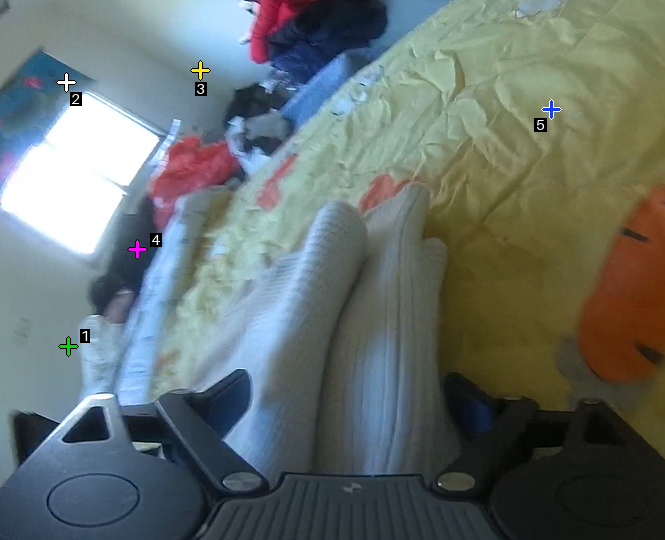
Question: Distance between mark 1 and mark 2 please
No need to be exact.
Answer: About 189 centimetres, straight-line.

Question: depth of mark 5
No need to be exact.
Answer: Around 17 centimetres.

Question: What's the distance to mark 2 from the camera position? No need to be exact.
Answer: Roughly 188 centimetres from the viewpoint.

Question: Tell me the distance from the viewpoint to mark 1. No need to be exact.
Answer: It's roughly 170 centimetres from the lens.

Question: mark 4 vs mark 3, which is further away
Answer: Mark 3 lies farther out.

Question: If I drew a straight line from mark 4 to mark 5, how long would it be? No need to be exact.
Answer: They're about 118 centimetres apart.

